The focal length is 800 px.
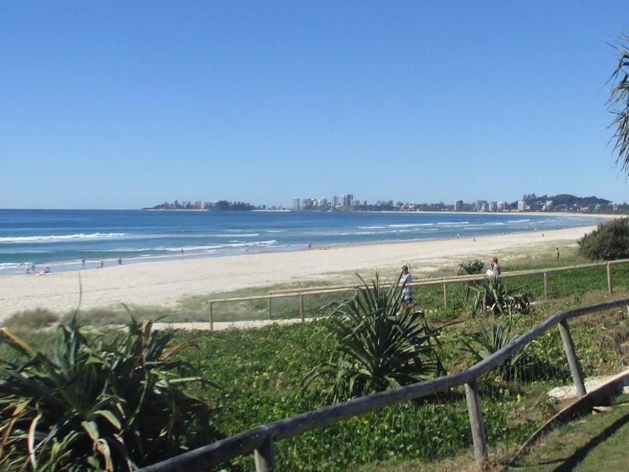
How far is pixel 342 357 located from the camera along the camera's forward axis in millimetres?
9367

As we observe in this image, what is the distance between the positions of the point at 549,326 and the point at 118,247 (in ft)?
240

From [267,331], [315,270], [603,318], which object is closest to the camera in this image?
[603,318]

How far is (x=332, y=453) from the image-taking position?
7.13 m

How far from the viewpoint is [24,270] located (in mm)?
51195

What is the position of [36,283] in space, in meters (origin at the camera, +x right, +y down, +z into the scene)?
(-14.64, 2.48, 42.55)

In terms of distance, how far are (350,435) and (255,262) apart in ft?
159

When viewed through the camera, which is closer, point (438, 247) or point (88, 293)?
point (88, 293)

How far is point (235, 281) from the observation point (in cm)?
4212

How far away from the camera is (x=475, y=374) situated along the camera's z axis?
625 centimetres

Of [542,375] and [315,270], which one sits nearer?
[542,375]

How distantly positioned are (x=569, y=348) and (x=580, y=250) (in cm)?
3675

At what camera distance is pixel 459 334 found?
13.0m

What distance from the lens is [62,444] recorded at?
4.71 meters

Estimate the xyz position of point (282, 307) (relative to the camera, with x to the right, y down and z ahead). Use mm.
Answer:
(-1085, 2385, 27459)

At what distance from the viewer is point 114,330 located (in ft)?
19.8

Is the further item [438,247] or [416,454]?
[438,247]

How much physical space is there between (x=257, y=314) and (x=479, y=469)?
2092 cm

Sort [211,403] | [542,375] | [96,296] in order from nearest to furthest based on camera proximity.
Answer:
1. [211,403]
2. [542,375]
3. [96,296]

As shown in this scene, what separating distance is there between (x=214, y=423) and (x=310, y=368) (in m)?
4.51

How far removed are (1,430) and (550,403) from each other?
5.55 meters

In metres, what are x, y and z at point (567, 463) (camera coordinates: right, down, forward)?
(1.88, 1.68, 6.15)

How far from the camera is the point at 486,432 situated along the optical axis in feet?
24.4
